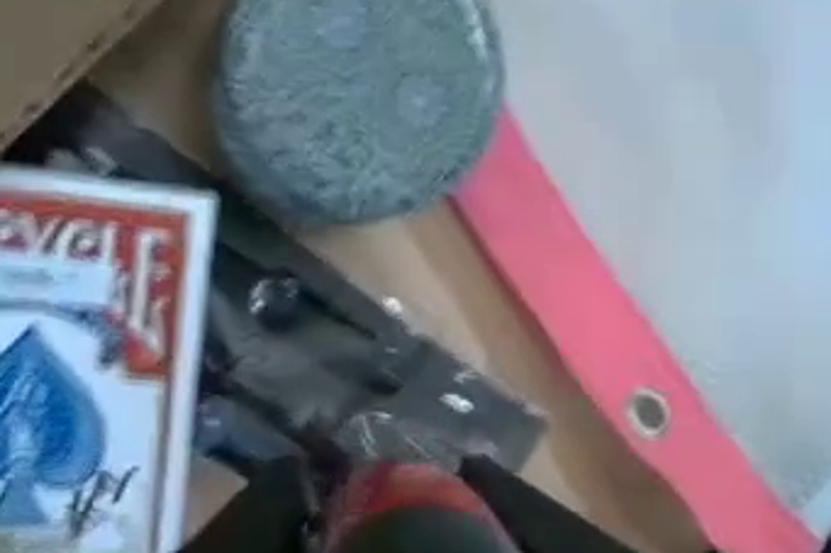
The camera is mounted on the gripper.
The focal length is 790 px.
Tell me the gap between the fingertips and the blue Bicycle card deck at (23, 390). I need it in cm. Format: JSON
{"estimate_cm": 8.6}
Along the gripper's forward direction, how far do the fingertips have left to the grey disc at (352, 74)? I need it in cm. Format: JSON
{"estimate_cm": 7.6}
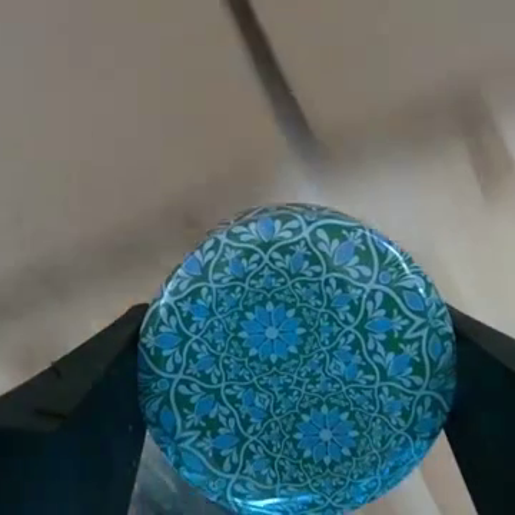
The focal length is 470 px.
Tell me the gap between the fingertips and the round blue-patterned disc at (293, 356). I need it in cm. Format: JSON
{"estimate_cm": 2.3}
